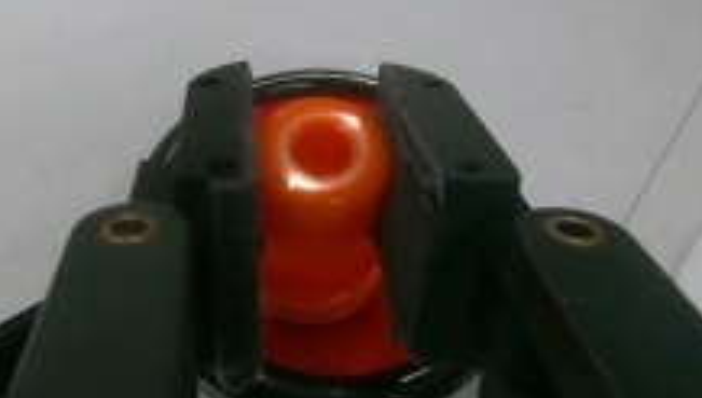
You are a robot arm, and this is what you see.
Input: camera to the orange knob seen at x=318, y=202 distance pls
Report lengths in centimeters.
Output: About 9.6 centimeters.
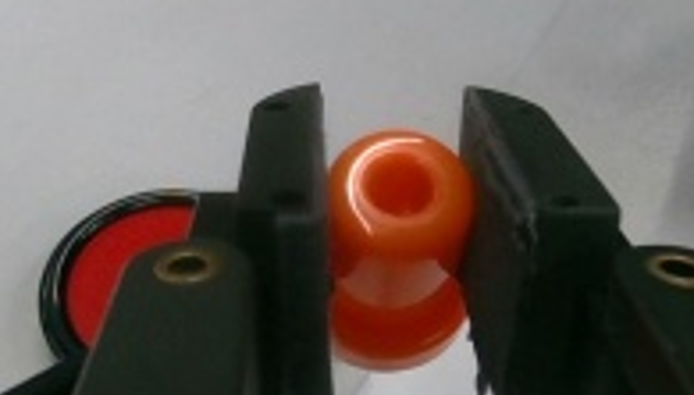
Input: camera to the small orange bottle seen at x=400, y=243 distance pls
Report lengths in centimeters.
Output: About 9.5 centimeters.
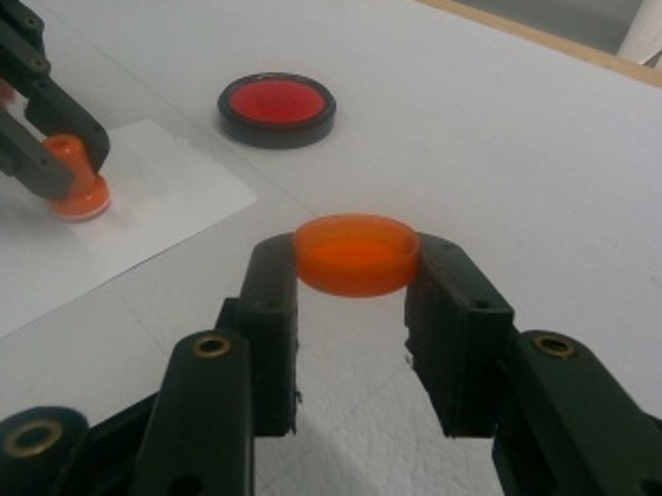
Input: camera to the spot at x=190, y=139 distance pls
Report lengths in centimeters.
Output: About 25.5 centimeters.
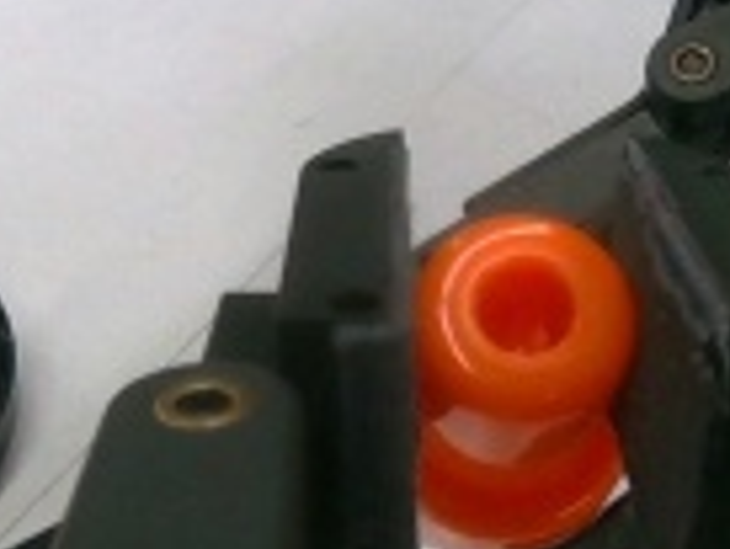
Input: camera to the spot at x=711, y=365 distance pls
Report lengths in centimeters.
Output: About 8.4 centimeters.
